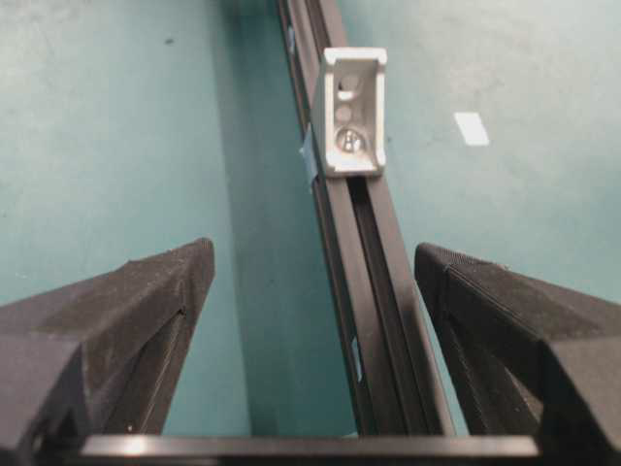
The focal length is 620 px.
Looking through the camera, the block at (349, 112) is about 196 mm away.
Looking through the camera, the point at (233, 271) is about 206 mm away.
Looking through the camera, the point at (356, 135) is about 194 mm away.
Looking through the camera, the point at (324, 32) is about 230 mm away.
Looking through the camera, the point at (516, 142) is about 259 mm away.
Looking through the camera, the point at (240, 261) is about 209 mm away.
